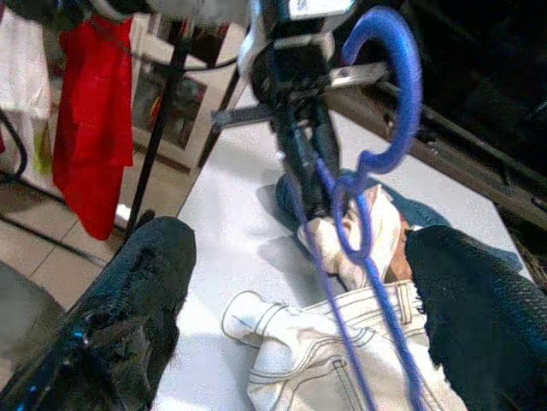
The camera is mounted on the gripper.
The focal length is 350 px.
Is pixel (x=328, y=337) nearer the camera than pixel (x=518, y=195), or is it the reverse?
pixel (x=328, y=337)

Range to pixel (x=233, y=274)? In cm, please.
39.2 centimeters

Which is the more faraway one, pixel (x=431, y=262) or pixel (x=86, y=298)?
pixel (x=431, y=262)

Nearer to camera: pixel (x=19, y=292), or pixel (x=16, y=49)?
pixel (x=19, y=292)

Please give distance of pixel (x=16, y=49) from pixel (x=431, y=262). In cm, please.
76.1 centimeters

